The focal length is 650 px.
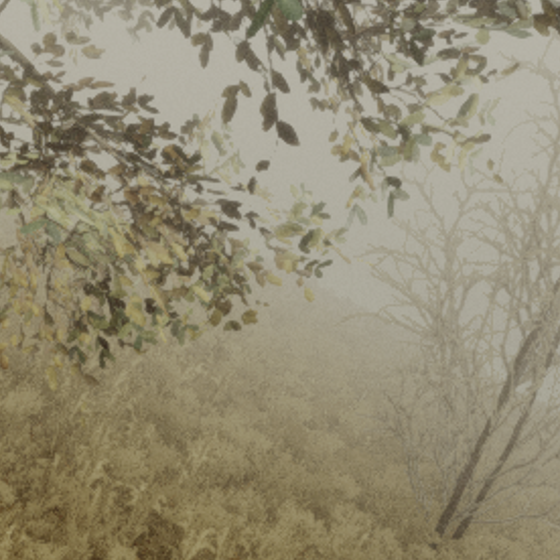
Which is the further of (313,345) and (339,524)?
(313,345)

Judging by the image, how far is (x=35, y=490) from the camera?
5.83 metres

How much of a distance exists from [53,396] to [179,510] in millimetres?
2401

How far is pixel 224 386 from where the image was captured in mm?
10996

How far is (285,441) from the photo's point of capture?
10711 millimetres

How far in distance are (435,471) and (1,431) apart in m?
7.78

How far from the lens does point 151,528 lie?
21.9 ft

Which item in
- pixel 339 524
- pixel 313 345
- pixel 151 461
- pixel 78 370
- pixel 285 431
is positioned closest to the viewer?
pixel 78 370

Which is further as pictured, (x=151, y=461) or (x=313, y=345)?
(x=313, y=345)

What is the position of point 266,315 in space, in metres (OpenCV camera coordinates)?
(-0.57, 1.05, 20.27)

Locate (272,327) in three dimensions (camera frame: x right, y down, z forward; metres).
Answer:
(-0.39, 1.43, 20.29)

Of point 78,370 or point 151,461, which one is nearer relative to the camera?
point 78,370

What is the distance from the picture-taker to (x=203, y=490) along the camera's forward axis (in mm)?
7886

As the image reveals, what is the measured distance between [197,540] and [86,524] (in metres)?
1.03

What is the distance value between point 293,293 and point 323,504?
2059 centimetres

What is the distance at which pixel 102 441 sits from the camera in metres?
7.02

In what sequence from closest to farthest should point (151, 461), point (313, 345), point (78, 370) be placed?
point (78, 370), point (151, 461), point (313, 345)

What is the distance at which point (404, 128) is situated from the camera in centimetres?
473

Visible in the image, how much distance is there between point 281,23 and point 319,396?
1036 cm

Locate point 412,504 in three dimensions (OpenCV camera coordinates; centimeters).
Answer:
(169, 300, 933)

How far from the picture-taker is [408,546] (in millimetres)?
9128

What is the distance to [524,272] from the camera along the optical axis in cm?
912
